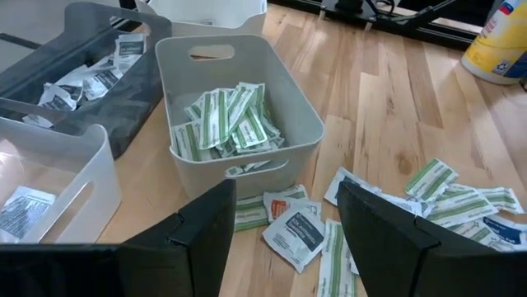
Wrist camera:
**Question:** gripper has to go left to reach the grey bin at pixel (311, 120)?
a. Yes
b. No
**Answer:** b

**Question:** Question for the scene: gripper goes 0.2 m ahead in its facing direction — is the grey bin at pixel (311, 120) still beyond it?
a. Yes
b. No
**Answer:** b

